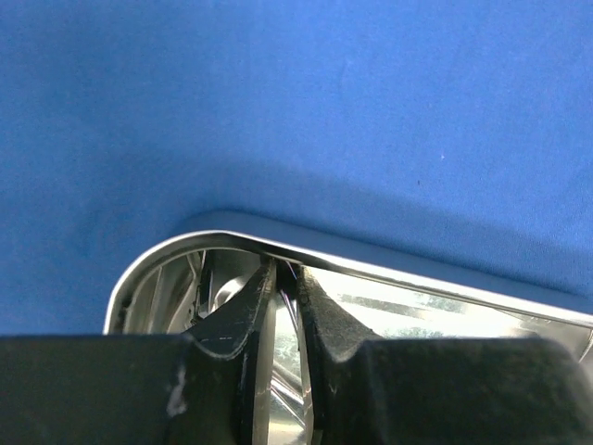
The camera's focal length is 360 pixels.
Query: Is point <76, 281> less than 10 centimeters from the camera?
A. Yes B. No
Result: B. No
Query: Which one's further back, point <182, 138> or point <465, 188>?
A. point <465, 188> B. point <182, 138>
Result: A. point <465, 188>
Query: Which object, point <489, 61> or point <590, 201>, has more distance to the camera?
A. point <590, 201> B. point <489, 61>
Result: A. point <590, 201>
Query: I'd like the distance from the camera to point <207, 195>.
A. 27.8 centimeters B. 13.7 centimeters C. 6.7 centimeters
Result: B. 13.7 centimeters
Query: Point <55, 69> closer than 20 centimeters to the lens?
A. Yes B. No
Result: A. Yes
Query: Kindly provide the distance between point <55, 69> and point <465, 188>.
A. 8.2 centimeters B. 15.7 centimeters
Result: B. 15.7 centimeters
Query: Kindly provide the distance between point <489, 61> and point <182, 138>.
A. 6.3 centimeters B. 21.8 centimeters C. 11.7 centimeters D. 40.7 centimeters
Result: C. 11.7 centimeters
